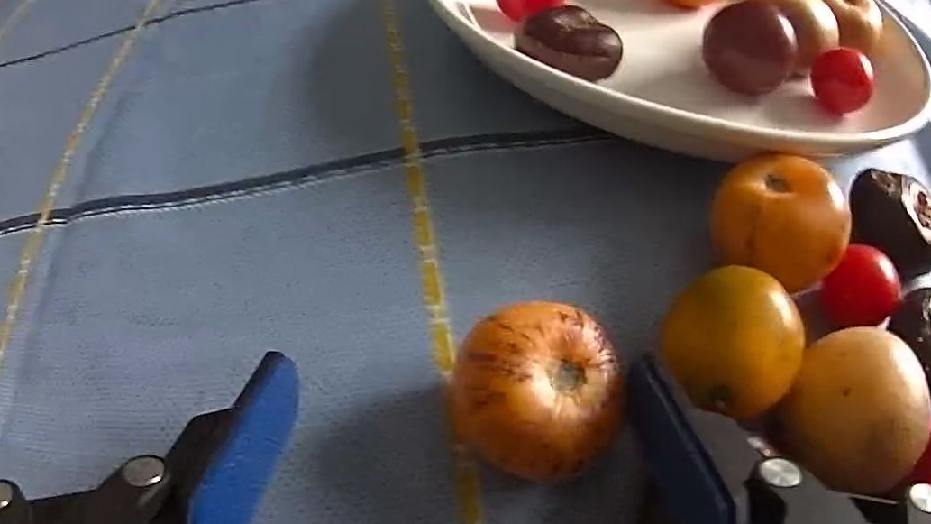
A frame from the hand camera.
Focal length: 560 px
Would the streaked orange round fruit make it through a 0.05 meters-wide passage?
yes
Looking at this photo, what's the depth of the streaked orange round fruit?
The camera is separated from the streaked orange round fruit by 0.108 meters.
